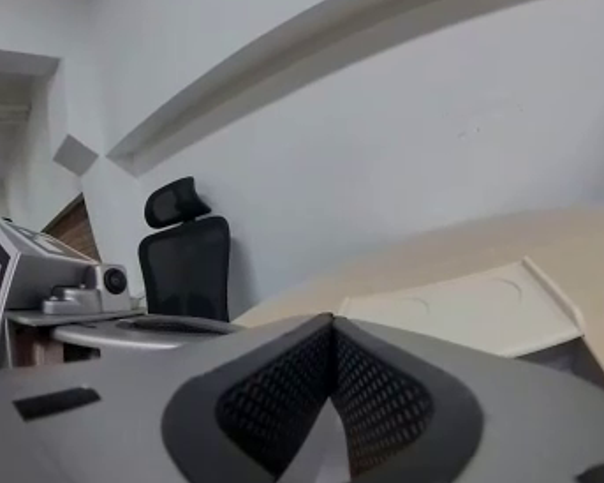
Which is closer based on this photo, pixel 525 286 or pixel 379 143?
pixel 525 286

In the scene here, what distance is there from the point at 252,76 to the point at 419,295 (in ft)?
2.983

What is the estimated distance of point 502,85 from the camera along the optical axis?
1.713 ft

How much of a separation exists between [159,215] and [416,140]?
3.509 feet

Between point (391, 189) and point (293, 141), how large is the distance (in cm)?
37.3

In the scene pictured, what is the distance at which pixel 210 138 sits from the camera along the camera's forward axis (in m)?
1.022

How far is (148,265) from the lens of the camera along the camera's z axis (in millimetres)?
1133

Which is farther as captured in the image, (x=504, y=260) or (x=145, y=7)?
(x=145, y=7)

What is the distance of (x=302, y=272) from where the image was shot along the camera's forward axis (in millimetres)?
1032

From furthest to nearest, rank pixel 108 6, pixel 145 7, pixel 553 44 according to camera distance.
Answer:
pixel 108 6
pixel 145 7
pixel 553 44

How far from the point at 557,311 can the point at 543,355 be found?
0.040 metres

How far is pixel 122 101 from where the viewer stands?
40.31 inches

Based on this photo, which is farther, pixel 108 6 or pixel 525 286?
pixel 108 6

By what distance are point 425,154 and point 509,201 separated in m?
0.292

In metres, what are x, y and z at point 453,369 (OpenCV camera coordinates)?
(0.043, 0.040, 0.070)

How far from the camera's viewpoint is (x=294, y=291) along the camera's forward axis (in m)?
0.718

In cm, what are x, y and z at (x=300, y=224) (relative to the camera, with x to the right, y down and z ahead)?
(-0.7, -5.9, 96.4)

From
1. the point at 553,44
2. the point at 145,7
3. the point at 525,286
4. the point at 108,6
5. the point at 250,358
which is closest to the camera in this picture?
the point at 250,358

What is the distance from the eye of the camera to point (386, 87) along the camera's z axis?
0.667 m

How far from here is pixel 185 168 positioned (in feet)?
3.742

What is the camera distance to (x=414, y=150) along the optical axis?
2.301 ft

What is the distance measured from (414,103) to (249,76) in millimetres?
605

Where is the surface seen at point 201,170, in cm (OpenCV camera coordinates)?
(-44.2, -29.4, 109.7)
